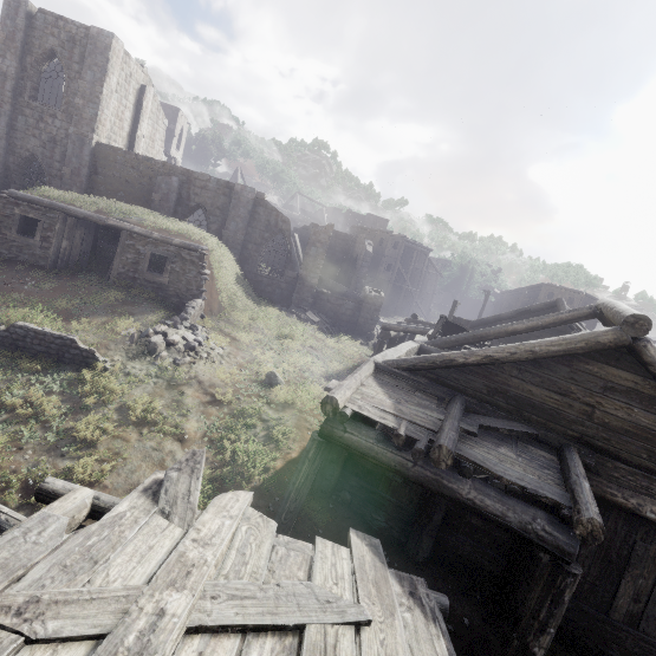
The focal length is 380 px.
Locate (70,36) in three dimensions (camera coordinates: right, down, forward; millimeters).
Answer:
(-14799, -16788, 20967)

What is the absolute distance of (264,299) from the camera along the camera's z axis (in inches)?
976

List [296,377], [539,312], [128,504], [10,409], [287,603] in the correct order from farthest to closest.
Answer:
1. [539,312]
2. [296,377]
3. [10,409]
4. [128,504]
5. [287,603]

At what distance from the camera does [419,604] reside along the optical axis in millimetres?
4528

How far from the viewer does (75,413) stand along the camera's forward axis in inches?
384

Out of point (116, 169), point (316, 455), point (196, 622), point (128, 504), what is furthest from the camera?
point (116, 169)

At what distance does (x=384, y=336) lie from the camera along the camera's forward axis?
19028 millimetres

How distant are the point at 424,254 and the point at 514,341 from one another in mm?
32450

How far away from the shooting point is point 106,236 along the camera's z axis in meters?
21.2

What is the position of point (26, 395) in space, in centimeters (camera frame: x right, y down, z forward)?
(-773, 172, 969)

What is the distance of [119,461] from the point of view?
8.91 meters

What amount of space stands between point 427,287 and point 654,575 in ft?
156

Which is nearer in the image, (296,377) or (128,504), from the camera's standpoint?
(128,504)

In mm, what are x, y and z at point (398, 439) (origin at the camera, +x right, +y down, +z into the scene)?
(1311, 2044, 7088)

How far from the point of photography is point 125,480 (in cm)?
857

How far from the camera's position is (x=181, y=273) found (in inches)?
643

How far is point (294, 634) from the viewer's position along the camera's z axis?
11.8ft

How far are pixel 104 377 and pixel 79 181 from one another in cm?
1762

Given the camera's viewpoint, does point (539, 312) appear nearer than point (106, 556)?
No

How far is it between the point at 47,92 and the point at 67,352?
31072mm

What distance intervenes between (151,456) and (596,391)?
9984 millimetres

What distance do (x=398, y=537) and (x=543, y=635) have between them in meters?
3.50

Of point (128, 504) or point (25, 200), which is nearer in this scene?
point (128, 504)
